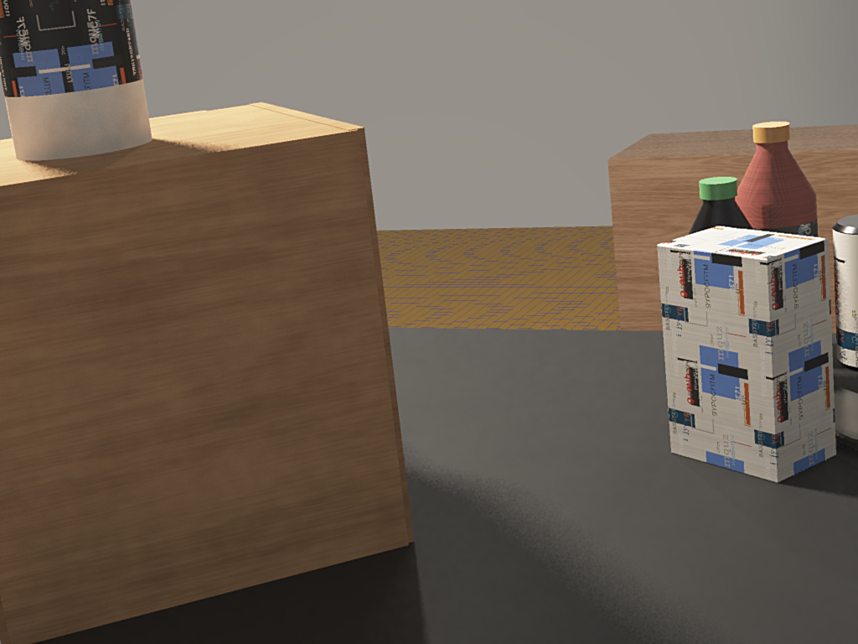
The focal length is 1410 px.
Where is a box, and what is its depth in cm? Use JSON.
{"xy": [748, 350], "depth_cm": 95.5}
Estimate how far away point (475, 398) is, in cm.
121.3
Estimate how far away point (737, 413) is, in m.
0.98
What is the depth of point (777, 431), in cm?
95.6
